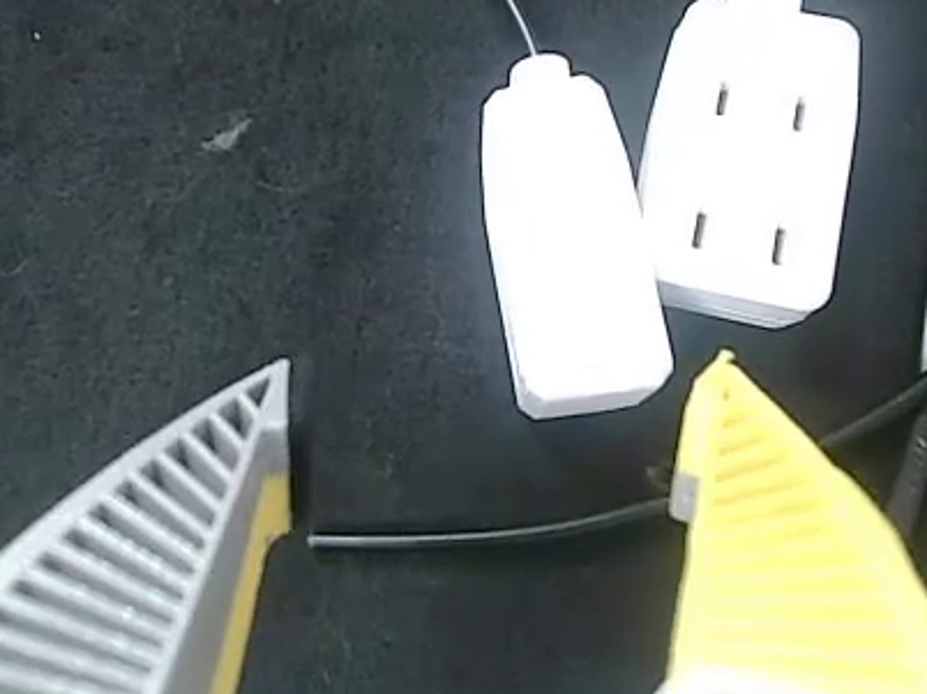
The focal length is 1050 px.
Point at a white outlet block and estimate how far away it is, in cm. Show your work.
Position in the image: (752, 130)
Endpoints: (648, 135), (849, 165)
Apparent span = √((849 - 648)² + (165 - 135)²) = 203 px
Actual span ≈ 2.9 cm
Depth = focal length × actual span / apparent span = 1050 × 2.9 / 203 = 15.0 cm
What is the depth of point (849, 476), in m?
0.16
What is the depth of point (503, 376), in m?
0.17
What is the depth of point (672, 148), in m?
0.16
